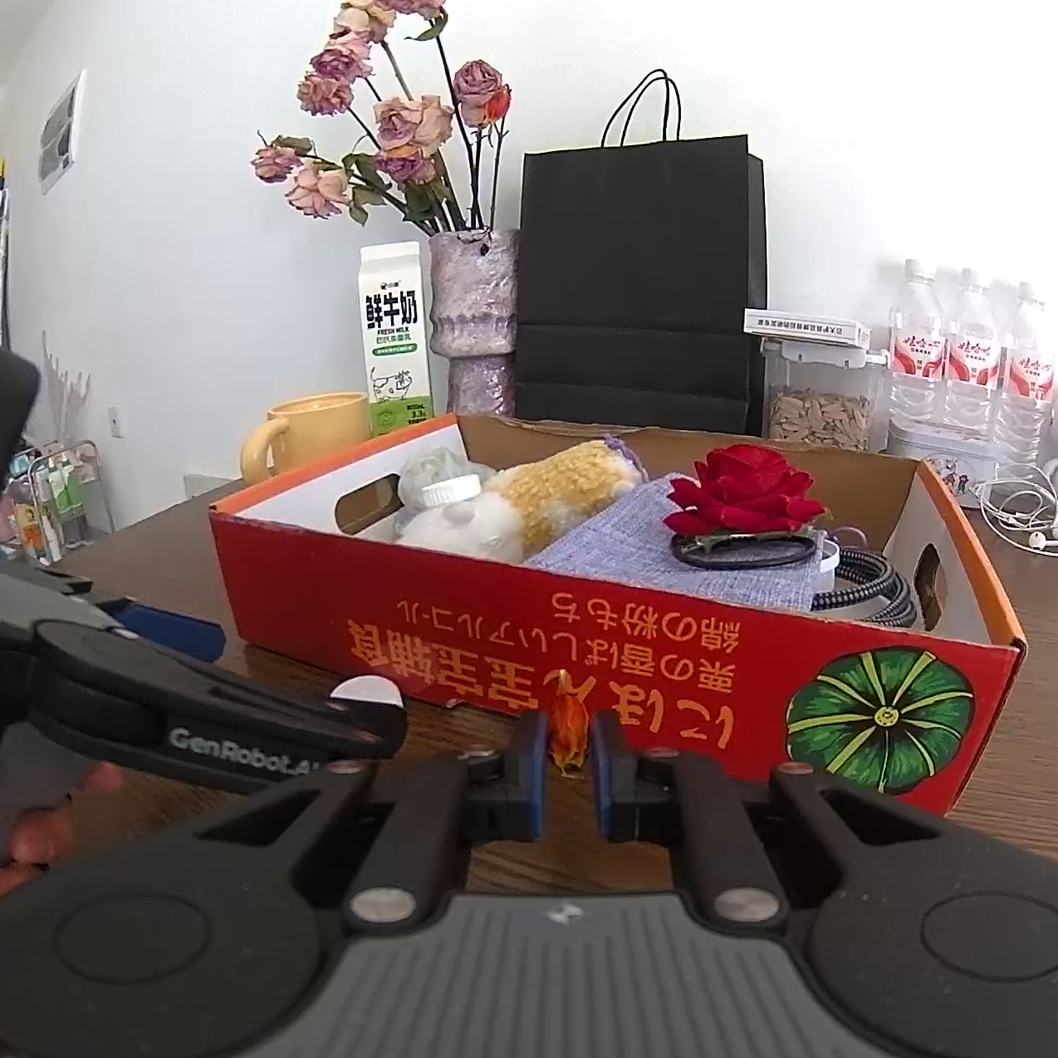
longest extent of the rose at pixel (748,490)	55 millimeters.
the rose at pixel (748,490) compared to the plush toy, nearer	The rose.
